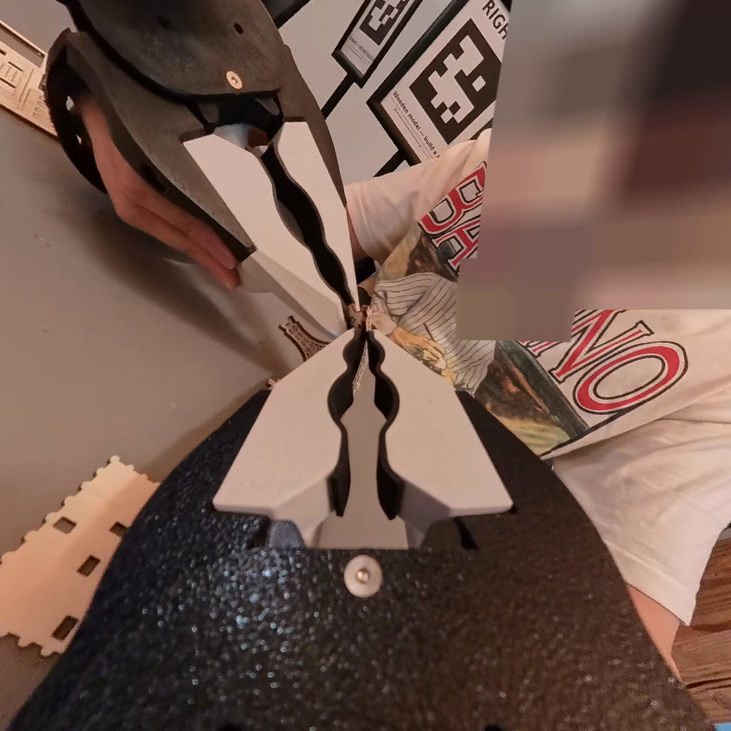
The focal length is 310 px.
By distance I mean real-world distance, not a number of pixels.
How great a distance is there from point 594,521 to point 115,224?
16.15 inches

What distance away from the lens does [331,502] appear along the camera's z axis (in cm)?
7.1

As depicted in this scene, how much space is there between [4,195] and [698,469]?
0.477 m

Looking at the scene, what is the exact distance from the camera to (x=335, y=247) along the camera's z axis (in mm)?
148

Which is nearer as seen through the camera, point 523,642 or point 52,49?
point 523,642

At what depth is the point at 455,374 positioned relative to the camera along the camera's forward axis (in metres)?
0.369

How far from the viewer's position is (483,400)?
355 mm

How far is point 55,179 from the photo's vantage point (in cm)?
15.6

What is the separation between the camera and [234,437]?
0.080m

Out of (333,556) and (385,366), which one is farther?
(385,366)

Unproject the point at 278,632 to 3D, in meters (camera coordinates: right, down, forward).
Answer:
(-0.012, 0.038, 0.044)

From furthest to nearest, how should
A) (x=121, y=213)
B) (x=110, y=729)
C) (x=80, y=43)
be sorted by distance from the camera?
(x=121, y=213) > (x=80, y=43) > (x=110, y=729)

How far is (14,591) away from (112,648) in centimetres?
6.2

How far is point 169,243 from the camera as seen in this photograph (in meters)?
0.154

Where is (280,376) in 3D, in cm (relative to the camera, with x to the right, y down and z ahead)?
(-5.7, 0.8, 20.6)

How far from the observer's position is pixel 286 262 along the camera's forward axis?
0.129m

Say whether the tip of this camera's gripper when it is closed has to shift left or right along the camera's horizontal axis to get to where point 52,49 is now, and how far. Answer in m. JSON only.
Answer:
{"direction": "left", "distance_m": 0.112}

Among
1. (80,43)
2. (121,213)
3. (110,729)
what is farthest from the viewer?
(121,213)

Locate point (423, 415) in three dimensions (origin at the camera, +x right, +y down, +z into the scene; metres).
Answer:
(0.017, 0.014, 0.087)

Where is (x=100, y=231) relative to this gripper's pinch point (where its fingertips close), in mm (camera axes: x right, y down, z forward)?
(-138, -55, 7)

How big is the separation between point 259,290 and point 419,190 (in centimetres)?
30.8

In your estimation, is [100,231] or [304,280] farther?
[100,231]

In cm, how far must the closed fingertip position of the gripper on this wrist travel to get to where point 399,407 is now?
6.8

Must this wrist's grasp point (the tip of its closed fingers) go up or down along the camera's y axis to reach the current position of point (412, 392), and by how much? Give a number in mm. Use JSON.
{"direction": "down", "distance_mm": 23}

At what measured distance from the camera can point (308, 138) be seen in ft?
0.467

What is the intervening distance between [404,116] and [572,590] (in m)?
0.859

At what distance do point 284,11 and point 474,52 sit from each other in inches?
23.83
